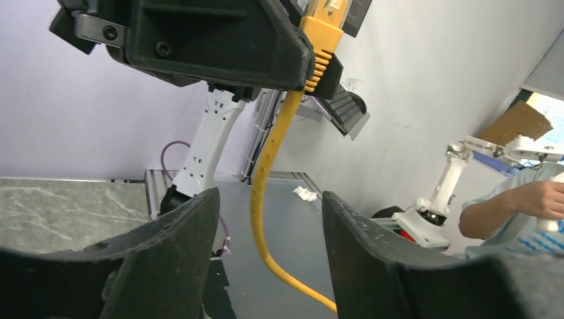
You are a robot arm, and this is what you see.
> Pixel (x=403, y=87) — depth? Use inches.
The camera is 53.9 in from pixel (x=403, y=87).
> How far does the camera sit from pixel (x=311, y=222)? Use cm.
That's 84.8 cm.
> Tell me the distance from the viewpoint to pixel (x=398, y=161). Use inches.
It's about 66.5 in away.
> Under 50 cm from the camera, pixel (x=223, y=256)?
no
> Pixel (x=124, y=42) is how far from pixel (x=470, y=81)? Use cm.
Best guess: 191.5 cm.
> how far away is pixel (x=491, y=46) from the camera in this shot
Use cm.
About 152.2 cm.
